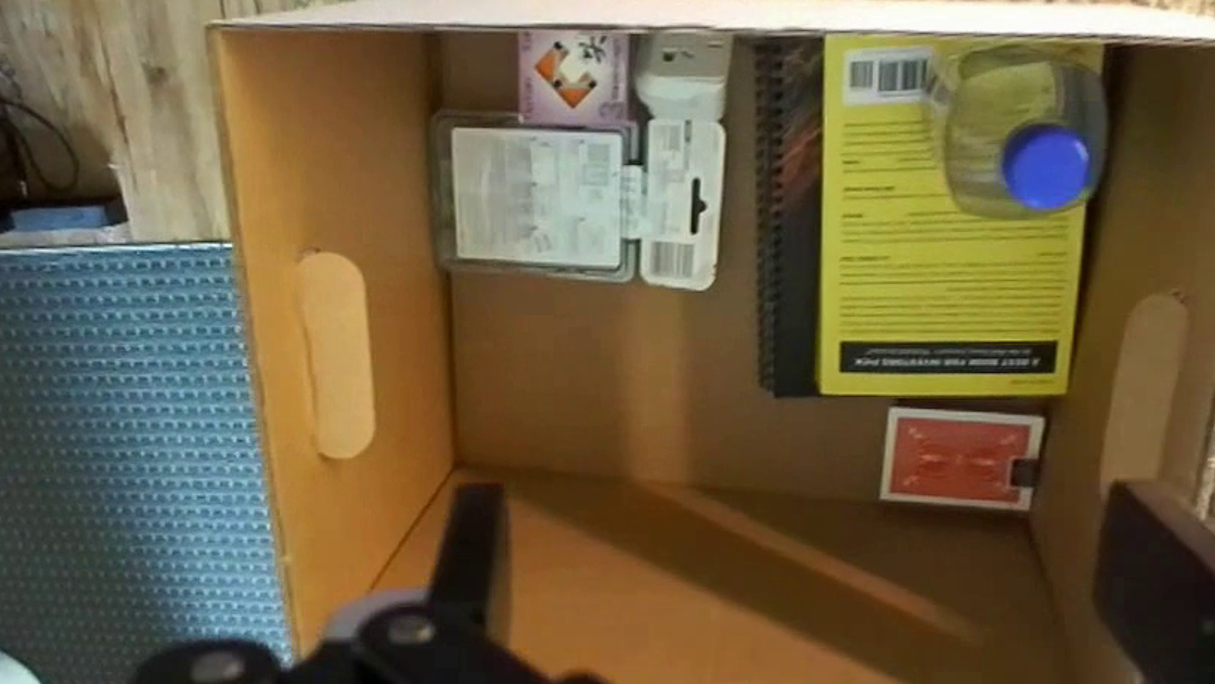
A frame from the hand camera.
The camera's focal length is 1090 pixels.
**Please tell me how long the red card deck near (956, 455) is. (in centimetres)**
It's about 9.2 cm long.

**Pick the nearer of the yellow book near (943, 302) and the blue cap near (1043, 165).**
The nearer one is the blue cap.

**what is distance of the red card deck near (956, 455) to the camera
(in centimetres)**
About 68.0 cm from the camera.

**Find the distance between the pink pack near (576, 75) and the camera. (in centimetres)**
58.2 cm, roughly.

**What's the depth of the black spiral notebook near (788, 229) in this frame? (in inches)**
The camera is 25.5 in from the black spiral notebook near (788, 229).

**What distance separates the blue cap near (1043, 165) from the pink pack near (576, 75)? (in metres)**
About 0.266 m apart.

